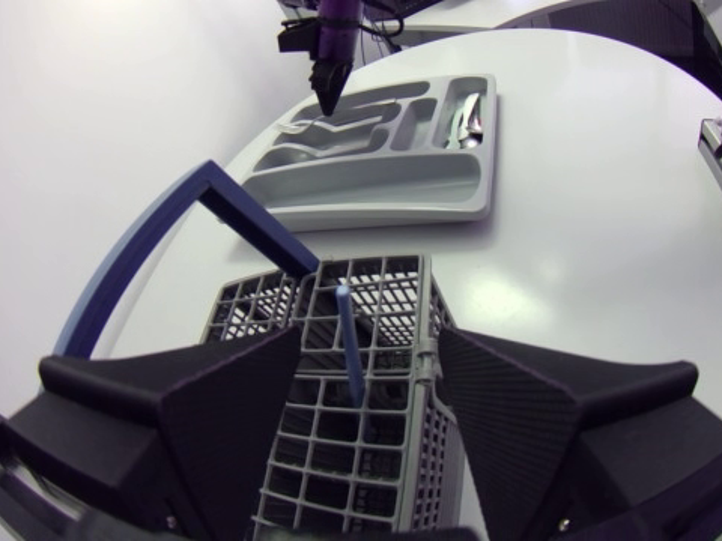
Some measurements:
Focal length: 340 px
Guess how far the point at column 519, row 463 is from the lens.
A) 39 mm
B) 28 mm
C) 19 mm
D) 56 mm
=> D
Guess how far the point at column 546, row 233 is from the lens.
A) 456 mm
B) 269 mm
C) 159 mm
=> B
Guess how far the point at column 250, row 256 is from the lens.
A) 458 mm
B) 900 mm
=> A
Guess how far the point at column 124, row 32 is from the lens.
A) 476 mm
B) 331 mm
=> A
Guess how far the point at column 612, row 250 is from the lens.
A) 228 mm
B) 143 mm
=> A
